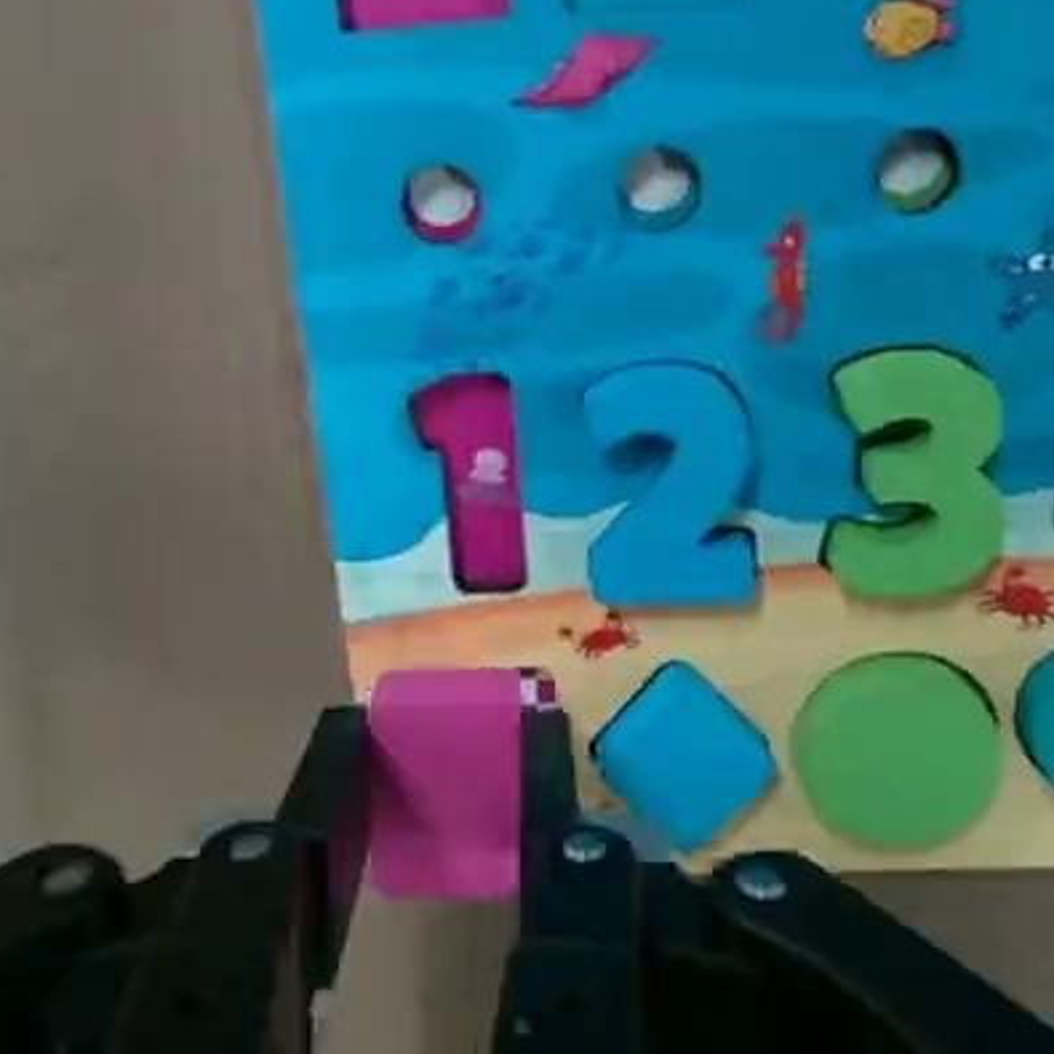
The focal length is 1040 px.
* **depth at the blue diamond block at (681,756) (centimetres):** 16.5
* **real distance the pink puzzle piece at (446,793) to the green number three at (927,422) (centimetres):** 8.6
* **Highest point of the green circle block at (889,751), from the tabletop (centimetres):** 1.7
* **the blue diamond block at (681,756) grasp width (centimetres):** 2.6
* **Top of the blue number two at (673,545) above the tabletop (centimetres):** 1.9
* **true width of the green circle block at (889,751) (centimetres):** 3.3
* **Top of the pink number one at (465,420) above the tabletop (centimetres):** 1.5
